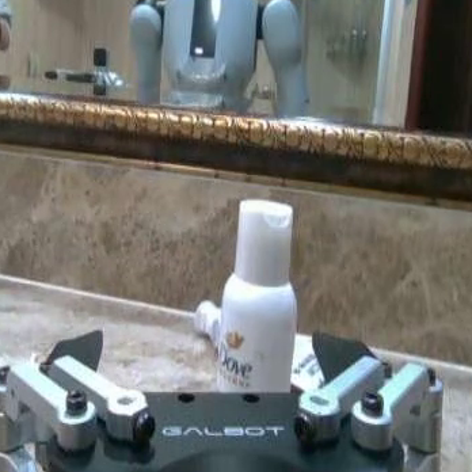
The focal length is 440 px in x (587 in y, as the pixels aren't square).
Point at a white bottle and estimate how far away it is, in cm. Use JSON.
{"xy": [258, 305], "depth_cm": 21.9}
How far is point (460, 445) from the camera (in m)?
0.31
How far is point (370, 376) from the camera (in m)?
0.14
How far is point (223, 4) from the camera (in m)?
1.30
